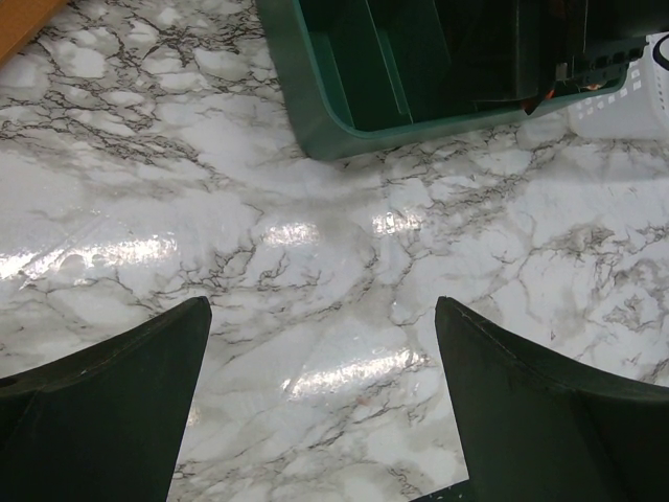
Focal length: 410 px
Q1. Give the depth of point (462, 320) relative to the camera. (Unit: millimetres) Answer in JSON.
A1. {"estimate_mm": 119}

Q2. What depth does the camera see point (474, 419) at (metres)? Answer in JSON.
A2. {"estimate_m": 0.110}

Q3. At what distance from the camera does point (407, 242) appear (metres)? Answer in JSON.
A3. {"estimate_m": 0.361}

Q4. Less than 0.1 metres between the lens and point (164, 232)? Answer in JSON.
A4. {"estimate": false}

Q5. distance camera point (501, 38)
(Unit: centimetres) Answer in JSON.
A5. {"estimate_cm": 24.4}

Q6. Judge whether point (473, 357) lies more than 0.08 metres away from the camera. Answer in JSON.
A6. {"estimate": true}

